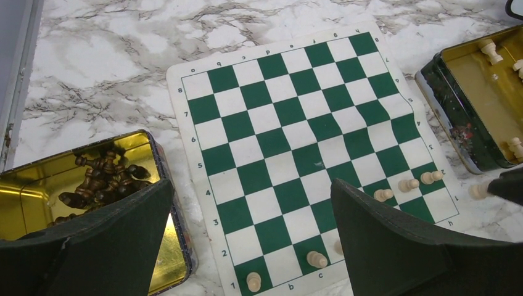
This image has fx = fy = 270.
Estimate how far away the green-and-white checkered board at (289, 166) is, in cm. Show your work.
Physical size ≈ 33.1 cm
Opposite edges: (197, 191), (429, 129)
Apparent size = √((429 − 197)² + (191 − 129)²) = 240 px
Depth = focal length × physical size ÷ apparent size = 270 × 33.1 ÷ 240 = 37.2 cm
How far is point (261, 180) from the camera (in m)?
0.34
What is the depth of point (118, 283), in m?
0.09
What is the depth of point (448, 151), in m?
0.37
